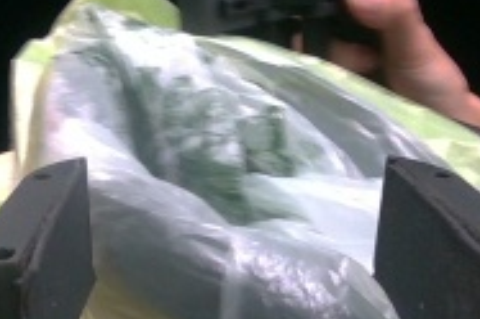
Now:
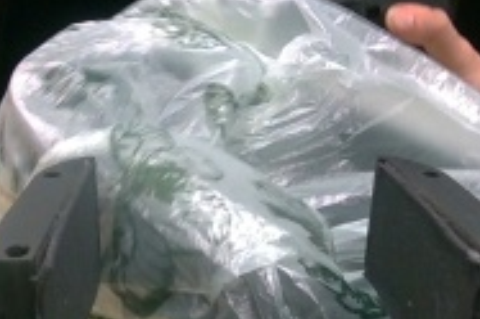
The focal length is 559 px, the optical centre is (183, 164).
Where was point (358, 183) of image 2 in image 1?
hidden
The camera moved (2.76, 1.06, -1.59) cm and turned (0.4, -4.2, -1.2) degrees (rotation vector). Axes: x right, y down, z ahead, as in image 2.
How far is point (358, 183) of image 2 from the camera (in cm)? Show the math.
Match in image 1: hidden, so can't triangulate
Depth by eye ~ 14.4 cm
